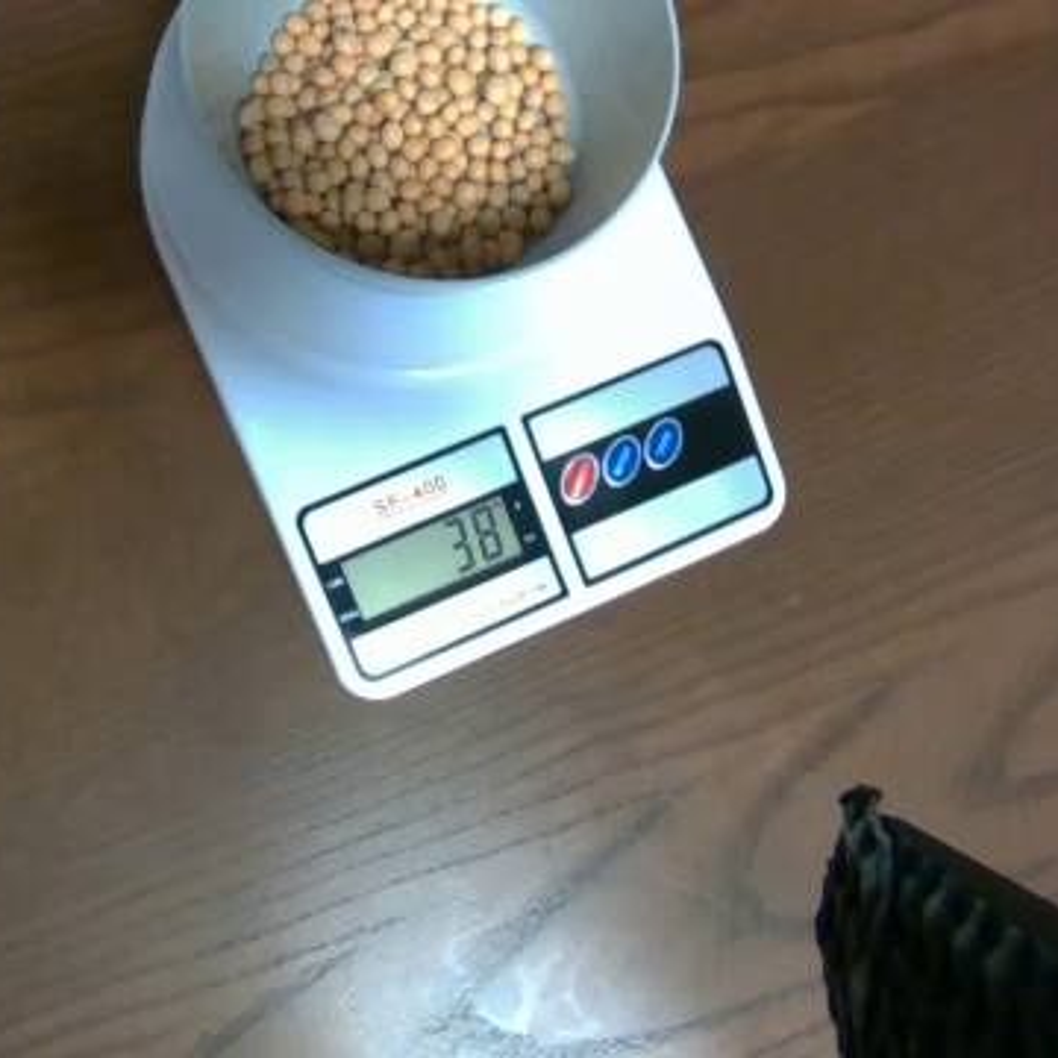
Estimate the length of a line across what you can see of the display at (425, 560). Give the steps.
Physical span ≈ 5.0 cm
Endpoints: (354, 591), (508, 525)
Span in the image = √((508 − 354)² + (591 − 525)²) = 168 px
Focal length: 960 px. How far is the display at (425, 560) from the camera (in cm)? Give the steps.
Distance = focal length × physical span ÷ span in the image = 960 × 5.0 ÷ 168 = 28.6 cm
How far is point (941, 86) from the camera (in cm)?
33.2
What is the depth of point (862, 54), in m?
0.329
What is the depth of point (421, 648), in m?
0.284
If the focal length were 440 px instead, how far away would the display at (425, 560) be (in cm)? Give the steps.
Distance = focal length × physical span ÷ span in the image = 440 × 5.0 ÷ 168 = 13.1 cm
